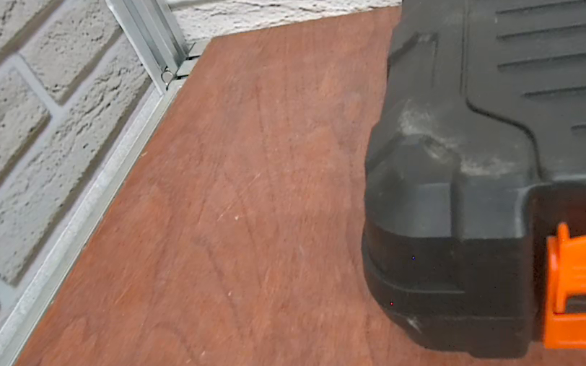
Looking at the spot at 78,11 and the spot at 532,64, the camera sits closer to the spot at 532,64.
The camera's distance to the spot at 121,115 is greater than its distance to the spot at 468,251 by 0.31 meters.
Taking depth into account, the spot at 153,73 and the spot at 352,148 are 0.24 meters apart.
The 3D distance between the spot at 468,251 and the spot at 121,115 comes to 0.37 meters.
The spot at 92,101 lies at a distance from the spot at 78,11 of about 0.06 meters.
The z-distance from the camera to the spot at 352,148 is 0.30 meters.
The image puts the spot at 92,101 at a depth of 0.42 meters.
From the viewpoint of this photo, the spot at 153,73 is 0.47 meters away.
